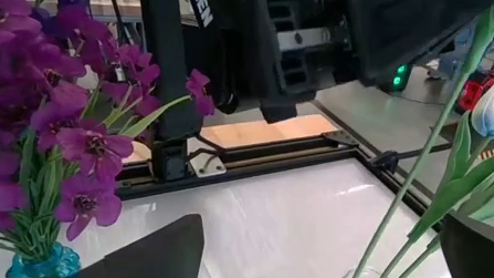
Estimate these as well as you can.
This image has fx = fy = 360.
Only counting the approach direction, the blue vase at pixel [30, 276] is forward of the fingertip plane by 0.144 meters.
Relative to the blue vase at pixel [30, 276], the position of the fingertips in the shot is higher.
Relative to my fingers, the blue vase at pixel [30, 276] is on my left.
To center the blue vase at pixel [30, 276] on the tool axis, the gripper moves 0.217 meters to the left and 0.125 meters down.
